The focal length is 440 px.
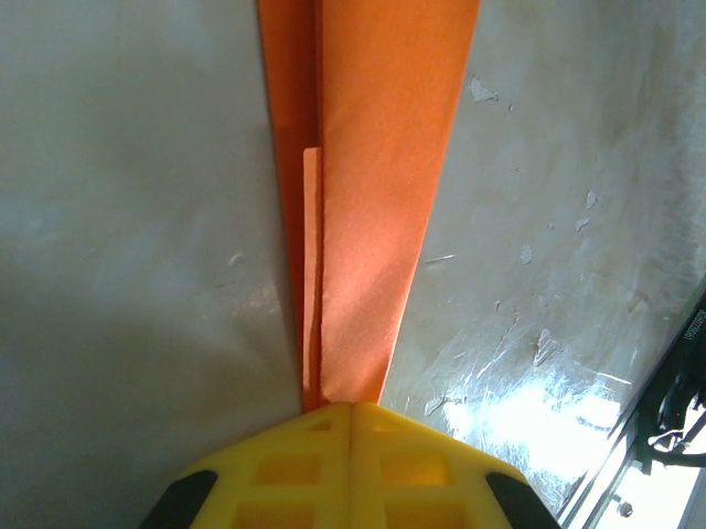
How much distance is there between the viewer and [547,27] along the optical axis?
0.384 feet

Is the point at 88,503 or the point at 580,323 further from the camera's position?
the point at 580,323

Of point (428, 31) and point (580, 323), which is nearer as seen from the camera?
point (428, 31)

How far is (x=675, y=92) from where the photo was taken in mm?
196

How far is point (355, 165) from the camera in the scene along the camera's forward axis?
0.078 metres

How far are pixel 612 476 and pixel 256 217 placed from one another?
29.0cm

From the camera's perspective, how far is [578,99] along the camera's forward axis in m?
0.136

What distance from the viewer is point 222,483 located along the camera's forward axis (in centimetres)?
6.2

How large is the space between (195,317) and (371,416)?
0.039m

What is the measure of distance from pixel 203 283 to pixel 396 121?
0.046 meters

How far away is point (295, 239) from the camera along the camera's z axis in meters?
0.076

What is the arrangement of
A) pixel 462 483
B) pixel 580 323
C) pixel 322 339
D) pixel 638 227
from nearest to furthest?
1. pixel 462 483
2. pixel 322 339
3. pixel 580 323
4. pixel 638 227

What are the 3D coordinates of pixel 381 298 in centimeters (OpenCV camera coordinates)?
(0.7, 0.6, 8.9)

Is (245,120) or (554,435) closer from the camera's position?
(245,120)

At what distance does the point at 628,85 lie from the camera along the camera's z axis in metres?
0.160

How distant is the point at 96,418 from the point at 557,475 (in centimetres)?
20.1

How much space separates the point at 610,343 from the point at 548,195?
0.111 m

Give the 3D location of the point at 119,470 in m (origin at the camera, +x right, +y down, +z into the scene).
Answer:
(-0.034, 0.030, 0.065)

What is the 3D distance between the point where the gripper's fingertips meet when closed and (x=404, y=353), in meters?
0.022

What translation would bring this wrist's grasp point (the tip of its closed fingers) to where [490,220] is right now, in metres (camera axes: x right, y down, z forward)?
(0.038, -0.047, 0.023)

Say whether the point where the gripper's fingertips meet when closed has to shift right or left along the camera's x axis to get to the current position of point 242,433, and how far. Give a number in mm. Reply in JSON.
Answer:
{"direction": "left", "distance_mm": 19}

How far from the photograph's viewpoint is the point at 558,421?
0.597ft

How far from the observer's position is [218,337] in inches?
2.80

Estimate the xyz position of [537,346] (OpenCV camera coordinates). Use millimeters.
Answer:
(68, 28, 153)

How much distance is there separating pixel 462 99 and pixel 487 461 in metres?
0.076

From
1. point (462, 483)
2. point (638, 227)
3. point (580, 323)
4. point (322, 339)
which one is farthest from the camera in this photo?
point (638, 227)

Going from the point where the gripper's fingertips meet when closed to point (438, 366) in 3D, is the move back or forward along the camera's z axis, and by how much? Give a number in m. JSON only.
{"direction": "forward", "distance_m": 0.021}
